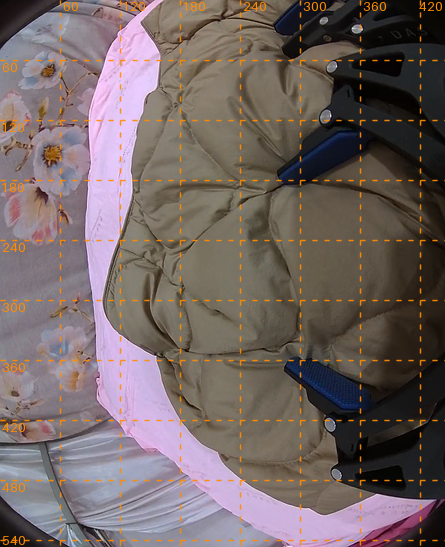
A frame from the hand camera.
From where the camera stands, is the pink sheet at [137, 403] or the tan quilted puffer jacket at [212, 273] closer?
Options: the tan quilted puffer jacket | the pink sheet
the tan quilted puffer jacket
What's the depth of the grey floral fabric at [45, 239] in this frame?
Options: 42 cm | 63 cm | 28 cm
42 cm
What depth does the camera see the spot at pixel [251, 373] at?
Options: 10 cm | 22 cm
10 cm
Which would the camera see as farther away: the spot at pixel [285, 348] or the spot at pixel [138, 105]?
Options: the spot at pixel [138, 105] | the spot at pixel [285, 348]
the spot at pixel [138, 105]
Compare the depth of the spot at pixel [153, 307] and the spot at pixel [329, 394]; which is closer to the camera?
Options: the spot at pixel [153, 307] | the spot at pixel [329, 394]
the spot at pixel [329, 394]
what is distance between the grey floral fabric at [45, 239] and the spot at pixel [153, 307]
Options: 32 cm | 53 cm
53 cm
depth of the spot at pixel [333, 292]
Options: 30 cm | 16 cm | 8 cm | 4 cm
8 cm
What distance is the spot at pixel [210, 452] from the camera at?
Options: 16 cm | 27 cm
27 cm
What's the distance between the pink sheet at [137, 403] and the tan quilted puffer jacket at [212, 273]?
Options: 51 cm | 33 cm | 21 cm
51 cm
